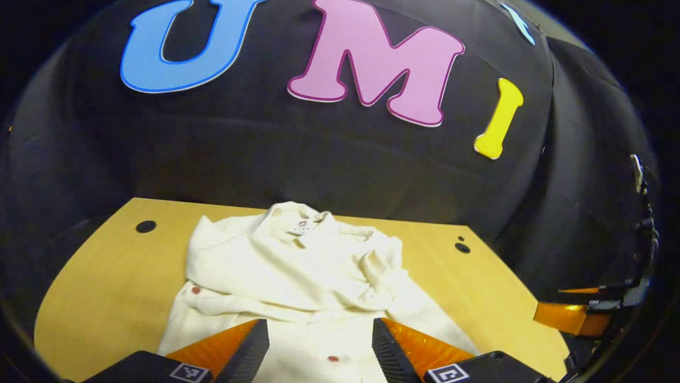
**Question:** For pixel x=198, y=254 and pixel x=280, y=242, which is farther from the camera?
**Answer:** Pixel x=280, y=242

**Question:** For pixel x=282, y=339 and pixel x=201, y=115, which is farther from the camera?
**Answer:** Pixel x=201, y=115

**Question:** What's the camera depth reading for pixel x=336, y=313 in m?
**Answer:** 0.274 m

